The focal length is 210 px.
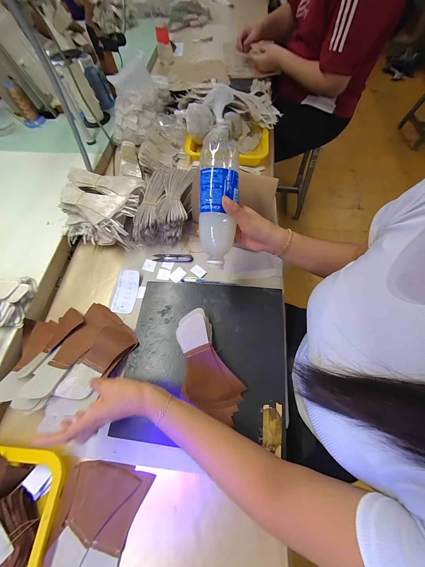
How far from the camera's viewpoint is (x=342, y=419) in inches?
8.00

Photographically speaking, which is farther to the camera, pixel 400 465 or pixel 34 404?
pixel 34 404

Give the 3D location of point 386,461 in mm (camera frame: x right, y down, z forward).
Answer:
(140, 143, 171)

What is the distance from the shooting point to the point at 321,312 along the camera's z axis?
286 millimetres

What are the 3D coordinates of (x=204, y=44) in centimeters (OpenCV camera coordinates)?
(-3.9, -113.4, 101.0)

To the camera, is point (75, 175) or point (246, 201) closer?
point (246, 201)

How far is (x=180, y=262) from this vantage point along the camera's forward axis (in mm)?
529

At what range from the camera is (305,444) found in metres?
0.385

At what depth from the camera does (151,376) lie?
1.336 feet

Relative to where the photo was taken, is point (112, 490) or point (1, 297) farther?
point (1, 297)

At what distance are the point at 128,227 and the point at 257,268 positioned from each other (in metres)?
0.336

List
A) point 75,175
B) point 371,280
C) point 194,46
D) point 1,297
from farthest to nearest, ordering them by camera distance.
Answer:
point 194,46 > point 75,175 > point 1,297 > point 371,280

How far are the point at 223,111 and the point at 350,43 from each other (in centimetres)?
48.6

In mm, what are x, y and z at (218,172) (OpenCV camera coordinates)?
(9, -171, 327)

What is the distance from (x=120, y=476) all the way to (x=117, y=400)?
0.174 metres

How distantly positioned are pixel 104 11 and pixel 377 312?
158.8cm

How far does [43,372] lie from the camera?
39.0cm

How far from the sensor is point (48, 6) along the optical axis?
2.519ft

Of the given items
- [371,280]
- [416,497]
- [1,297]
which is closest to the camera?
[416,497]

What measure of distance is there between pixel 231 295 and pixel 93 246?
0.379 m

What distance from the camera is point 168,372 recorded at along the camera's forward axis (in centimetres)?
40.8

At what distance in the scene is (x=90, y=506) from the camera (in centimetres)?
34.4

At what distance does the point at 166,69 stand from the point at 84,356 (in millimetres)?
1156
